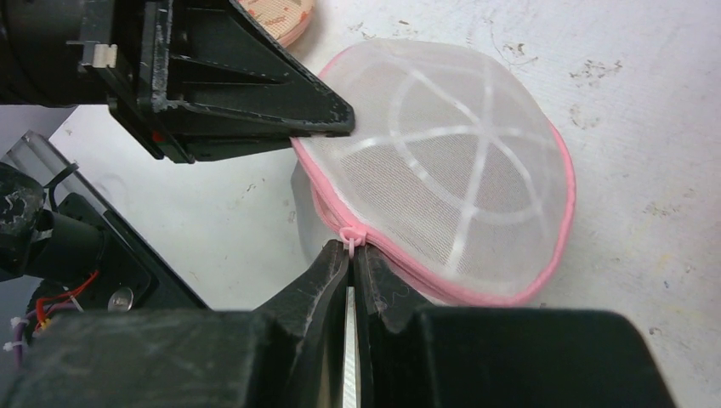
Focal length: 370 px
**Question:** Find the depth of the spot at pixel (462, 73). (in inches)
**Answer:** 7.1in

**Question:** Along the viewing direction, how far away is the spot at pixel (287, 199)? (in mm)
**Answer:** 351mm

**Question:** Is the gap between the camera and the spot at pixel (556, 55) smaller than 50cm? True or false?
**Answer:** true

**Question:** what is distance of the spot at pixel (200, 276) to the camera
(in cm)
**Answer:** 34.8cm

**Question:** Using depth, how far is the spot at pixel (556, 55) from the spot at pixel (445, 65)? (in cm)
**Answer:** 19.7cm

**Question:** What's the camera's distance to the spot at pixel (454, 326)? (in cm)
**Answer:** 3.3cm

